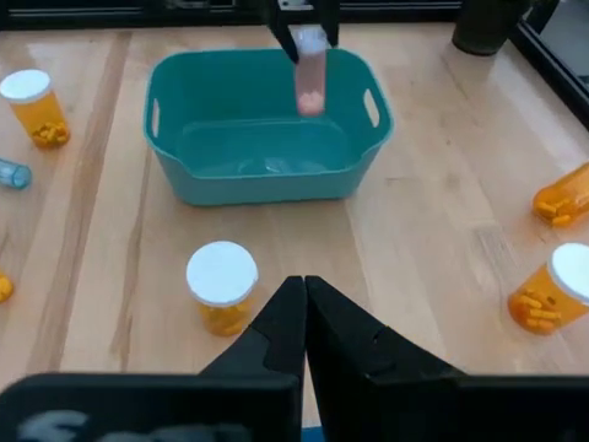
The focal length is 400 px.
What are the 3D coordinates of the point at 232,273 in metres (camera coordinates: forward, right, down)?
(0.251, -0.040, 0.033)

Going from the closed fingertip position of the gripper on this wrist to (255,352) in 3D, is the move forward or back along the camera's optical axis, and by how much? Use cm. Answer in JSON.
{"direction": "back", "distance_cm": 4.6}

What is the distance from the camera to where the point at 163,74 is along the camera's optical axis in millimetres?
363

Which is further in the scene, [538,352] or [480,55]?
[480,55]

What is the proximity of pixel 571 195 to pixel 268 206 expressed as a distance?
0.27 meters

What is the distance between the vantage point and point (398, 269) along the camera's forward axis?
0.34 meters

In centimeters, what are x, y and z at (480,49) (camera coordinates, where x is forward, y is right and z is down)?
(54.8, 24.6, -22.8)

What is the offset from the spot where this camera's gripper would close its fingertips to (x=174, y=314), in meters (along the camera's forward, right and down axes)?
(0.189, -0.094, 0.053)

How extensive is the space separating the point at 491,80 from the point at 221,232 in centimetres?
40.6

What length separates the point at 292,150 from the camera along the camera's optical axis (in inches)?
16.37

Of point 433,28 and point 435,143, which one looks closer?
point 435,143

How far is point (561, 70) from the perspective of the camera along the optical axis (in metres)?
0.51

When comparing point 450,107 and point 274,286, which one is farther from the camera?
point 450,107

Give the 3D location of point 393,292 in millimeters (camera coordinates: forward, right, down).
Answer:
(328, 79, 58)

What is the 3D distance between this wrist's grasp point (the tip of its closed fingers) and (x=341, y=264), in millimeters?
233

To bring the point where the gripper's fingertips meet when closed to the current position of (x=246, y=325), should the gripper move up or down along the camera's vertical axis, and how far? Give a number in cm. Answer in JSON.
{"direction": "down", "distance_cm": 6.0}

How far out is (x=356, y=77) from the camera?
39.0 centimetres

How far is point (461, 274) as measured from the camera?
34.4cm

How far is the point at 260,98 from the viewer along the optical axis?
41.8cm

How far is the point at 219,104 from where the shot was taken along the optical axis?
415mm

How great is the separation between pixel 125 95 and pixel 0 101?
142 mm

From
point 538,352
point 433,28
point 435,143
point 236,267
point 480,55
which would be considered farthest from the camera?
point 433,28

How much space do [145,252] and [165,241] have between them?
19 millimetres

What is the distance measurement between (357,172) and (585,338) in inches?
8.45

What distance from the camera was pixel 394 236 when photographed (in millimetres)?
362

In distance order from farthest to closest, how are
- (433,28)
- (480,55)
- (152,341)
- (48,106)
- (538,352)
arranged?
(433,28) > (480,55) > (48,106) > (538,352) > (152,341)

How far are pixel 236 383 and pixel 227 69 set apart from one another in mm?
395
